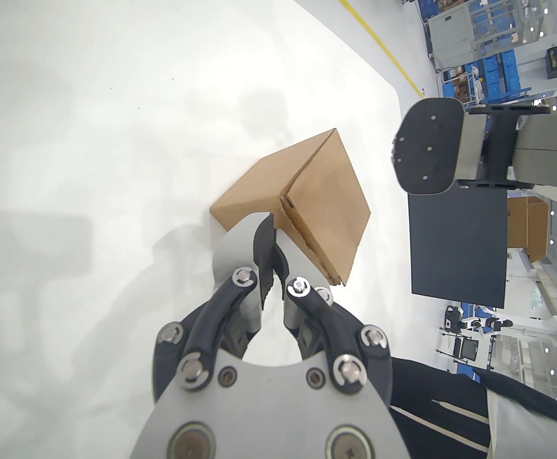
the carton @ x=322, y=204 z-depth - 13.4 centimeters
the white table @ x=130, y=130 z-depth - 13.3 centimeters
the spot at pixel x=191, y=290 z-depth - 16.0 centimeters
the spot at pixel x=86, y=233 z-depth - 11.8 centimeters
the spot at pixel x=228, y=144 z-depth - 18.4 centimeters
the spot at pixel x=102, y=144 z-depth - 12.3 centimeters
